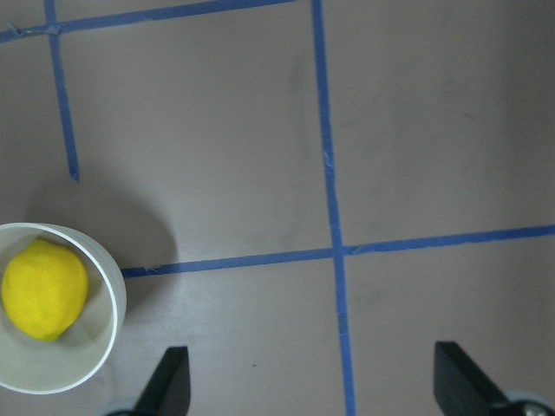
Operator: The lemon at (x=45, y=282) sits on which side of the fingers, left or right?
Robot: Left
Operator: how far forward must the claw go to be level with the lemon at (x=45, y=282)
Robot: About 190 millimeters
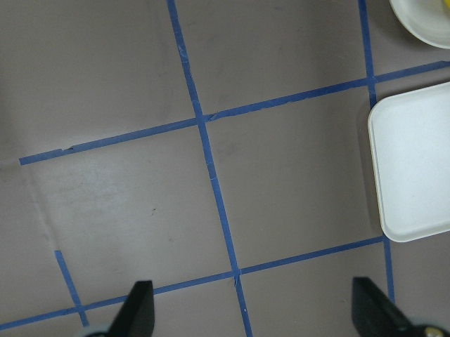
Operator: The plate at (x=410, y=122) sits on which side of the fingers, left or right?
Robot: Right
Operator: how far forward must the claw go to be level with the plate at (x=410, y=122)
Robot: About 312 millimeters
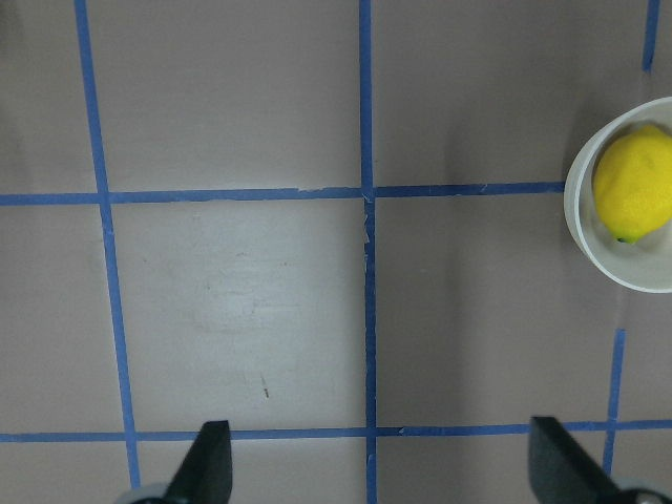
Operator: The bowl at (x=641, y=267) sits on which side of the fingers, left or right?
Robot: Right
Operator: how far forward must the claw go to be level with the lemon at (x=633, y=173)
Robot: About 239 millimeters
